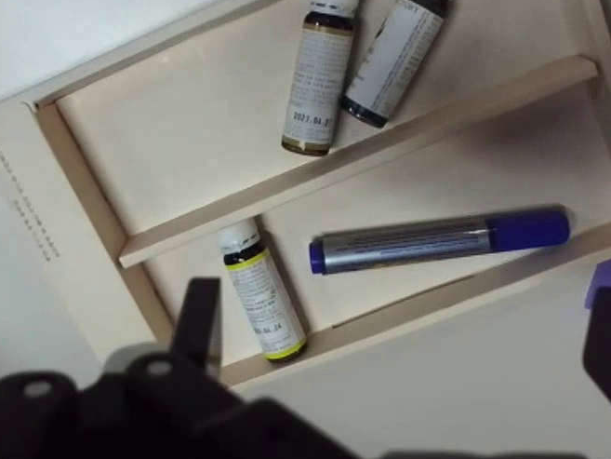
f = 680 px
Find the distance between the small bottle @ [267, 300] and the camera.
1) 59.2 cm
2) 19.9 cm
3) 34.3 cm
3
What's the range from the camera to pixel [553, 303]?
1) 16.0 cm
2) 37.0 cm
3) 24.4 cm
2
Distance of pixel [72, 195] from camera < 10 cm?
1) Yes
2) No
2
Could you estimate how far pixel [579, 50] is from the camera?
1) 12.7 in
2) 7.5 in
1
